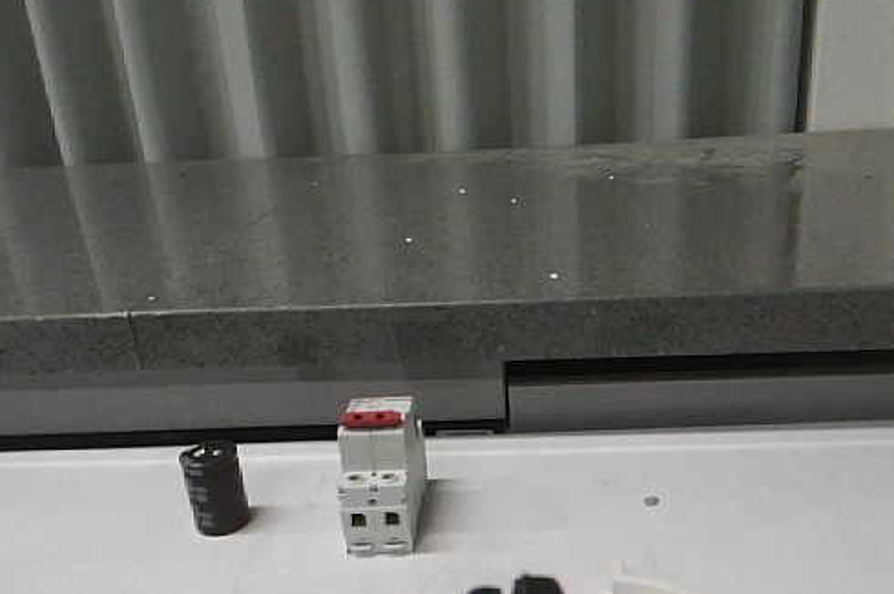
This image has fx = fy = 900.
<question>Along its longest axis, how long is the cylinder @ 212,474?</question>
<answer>roughly 5.3 cm</answer>
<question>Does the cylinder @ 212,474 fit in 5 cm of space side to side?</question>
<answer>yes</answer>
